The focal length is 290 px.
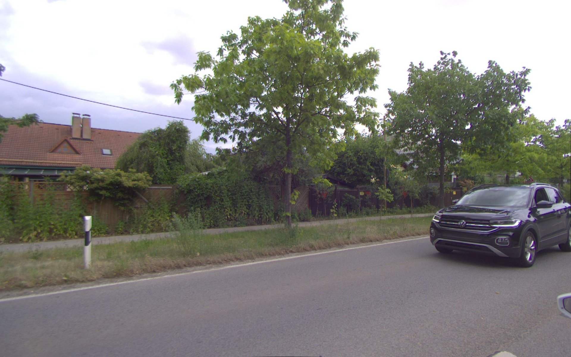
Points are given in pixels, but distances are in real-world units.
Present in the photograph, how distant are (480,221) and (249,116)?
7337 mm

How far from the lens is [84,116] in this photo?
29.6 metres

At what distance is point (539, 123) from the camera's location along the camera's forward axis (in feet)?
60.6

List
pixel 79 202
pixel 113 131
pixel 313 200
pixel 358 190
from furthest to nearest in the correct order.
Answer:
pixel 113 131, pixel 358 190, pixel 313 200, pixel 79 202

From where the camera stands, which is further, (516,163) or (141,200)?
(516,163)

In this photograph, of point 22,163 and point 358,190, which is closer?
point 358,190

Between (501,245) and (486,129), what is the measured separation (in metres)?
8.29

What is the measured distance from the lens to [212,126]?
31.9 feet

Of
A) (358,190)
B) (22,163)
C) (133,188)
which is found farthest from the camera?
(22,163)

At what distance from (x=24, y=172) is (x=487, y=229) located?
27535 mm

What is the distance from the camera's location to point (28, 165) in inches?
927

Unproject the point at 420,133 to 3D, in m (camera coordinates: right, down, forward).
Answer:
(6.56, -2.25, 14.47)

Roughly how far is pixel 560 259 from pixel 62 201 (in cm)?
1473

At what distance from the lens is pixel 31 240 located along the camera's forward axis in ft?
30.8

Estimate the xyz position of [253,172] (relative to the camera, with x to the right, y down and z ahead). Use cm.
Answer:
(-184, -45, 1591)

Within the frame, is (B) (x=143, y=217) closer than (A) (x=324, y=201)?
Yes

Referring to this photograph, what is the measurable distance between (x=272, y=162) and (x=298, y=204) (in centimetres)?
318

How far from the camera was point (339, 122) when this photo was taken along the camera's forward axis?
9.62 m

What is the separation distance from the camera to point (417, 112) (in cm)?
1235

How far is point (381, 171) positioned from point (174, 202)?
13.5 m

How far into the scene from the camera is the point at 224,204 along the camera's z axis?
1426 centimetres

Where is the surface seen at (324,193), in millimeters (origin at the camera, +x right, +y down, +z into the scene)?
(2221, 720, 17414)

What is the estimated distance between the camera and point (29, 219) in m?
9.84
